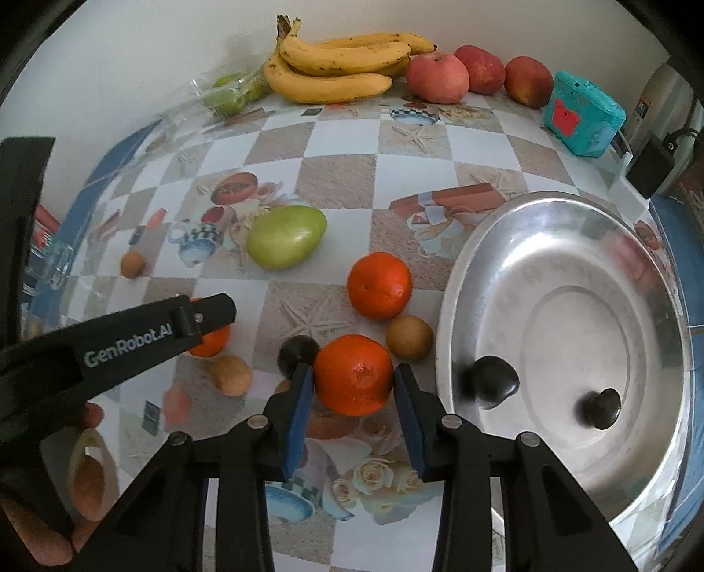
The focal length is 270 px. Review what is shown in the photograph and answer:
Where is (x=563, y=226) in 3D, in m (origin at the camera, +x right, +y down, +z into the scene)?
(0.158, -0.056, 0.149)

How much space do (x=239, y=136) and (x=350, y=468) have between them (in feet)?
1.117

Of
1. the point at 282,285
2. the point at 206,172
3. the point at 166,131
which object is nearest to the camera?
the point at 282,285

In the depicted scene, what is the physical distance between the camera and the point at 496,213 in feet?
0.457

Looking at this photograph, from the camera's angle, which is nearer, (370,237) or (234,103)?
(370,237)

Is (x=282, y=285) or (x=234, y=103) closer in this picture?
(x=282, y=285)

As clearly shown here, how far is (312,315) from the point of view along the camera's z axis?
0.168m

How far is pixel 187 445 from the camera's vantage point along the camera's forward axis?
0.208 ft

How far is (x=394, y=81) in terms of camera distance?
0.267 meters

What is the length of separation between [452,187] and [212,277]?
0.660 ft

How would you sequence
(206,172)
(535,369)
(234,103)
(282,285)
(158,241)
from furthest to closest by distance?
(234,103) > (206,172) > (158,241) > (282,285) > (535,369)

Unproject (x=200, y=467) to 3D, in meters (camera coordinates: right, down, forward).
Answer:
(-0.046, 0.051, 0.062)

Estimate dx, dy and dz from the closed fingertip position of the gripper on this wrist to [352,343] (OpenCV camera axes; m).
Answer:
(0.000, -0.018, -0.006)

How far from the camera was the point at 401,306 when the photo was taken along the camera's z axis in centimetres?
14.1

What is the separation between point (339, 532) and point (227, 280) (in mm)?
188

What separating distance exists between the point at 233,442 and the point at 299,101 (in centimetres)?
34.8

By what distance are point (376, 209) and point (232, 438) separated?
0.565 feet

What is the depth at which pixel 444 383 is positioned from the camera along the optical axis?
0.370 ft

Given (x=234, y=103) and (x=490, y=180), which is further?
(x=234, y=103)

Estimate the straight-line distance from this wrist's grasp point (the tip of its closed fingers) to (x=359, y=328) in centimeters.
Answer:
3.9

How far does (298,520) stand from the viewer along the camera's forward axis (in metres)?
0.121

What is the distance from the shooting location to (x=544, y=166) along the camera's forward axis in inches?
7.44

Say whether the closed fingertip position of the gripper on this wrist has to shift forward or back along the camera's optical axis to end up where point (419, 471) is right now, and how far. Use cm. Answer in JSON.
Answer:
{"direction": "back", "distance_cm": 6.1}

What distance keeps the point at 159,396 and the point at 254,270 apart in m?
0.124

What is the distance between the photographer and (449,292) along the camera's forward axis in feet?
0.418

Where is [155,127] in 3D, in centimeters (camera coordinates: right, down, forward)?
(-39.9, -35.8, 35.4)

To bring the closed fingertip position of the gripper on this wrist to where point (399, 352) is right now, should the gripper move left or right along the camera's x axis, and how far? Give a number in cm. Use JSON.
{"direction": "right", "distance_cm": 2.4}
